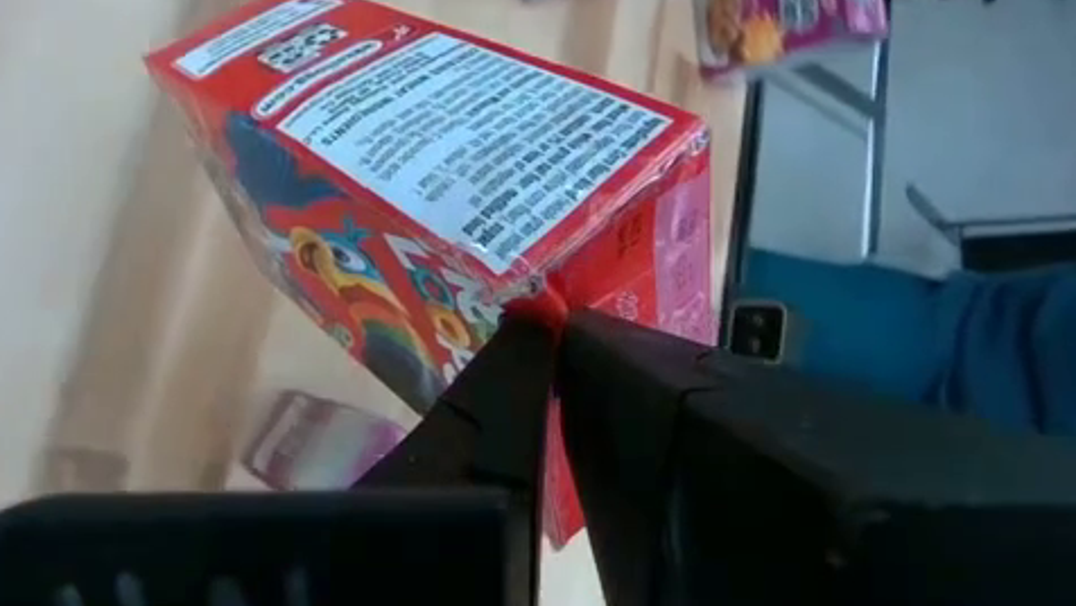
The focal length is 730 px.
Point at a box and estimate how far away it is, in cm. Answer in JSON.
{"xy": [453, 177], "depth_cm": 11.9}
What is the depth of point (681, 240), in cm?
12.4
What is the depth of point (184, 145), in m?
0.35
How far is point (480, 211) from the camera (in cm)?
11.2
